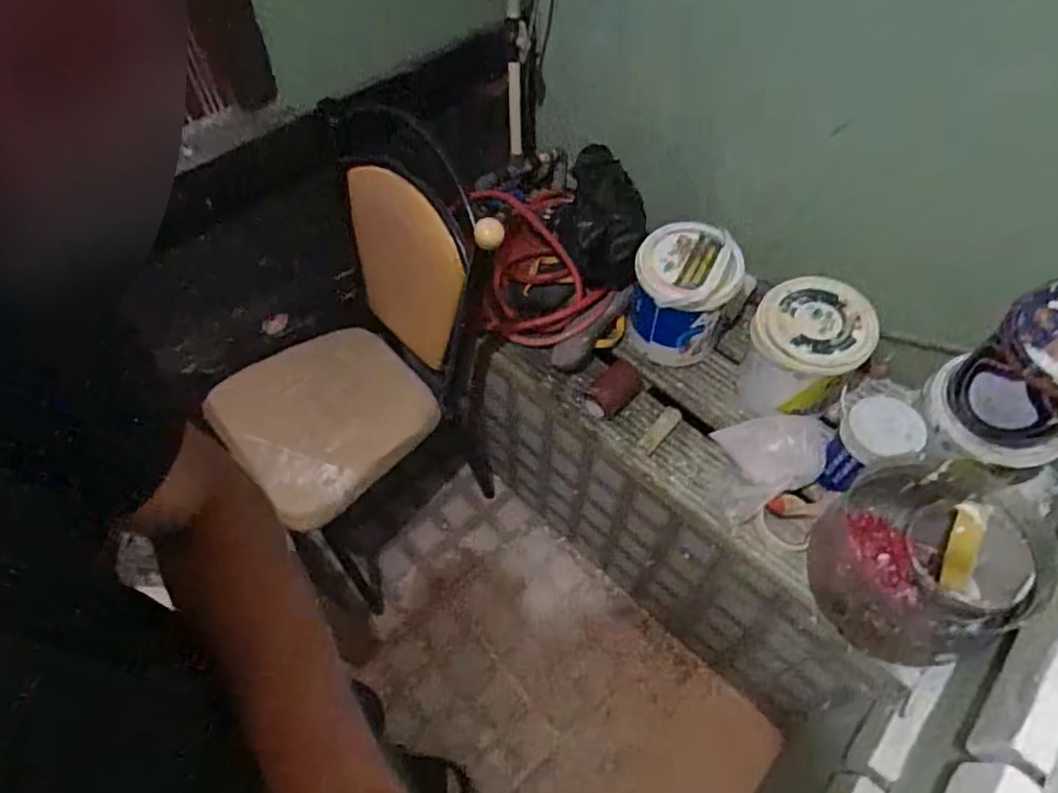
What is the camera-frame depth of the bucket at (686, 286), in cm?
106.4
